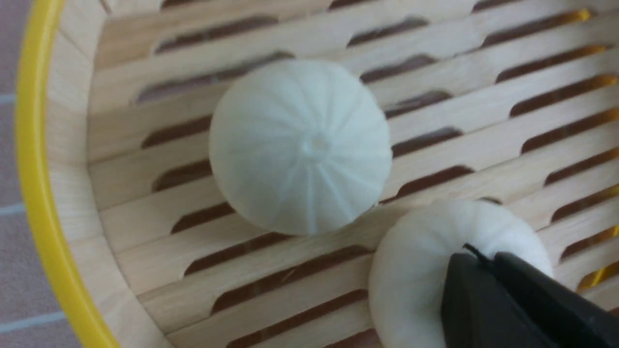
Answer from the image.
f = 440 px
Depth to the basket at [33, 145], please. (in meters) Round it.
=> 0.09 m.
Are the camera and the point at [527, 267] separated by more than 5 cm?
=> Yep.
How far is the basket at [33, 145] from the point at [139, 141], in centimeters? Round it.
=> 4 cm.
